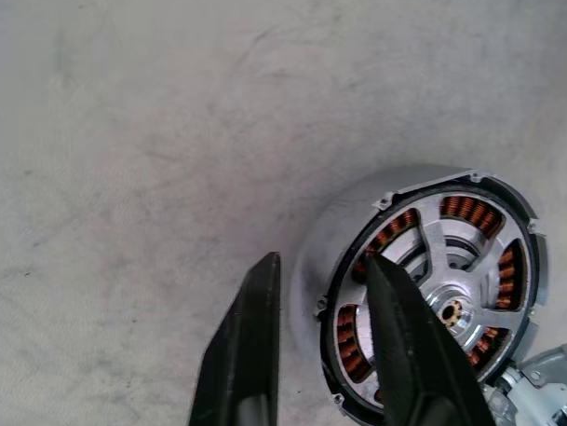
Prompt: What's the camera depth reading for the point at (253,75) in m?
Response: It's roughly 0.114 m from the lens.

Prompt: Give the depth of the point at (256,333) relative to the camera. In m, please.
Response: I'd say 0.068 m.

Prompt: Tell me the distance from the camera to the point at (302,109). In m, please.
Response: Roughly 0.120 m from the viewpoint.

Prompt: Tell me how far it is between the point at (253,75) and the point at (458,287). In m, please.
Response: Straight line: 0.094 m.

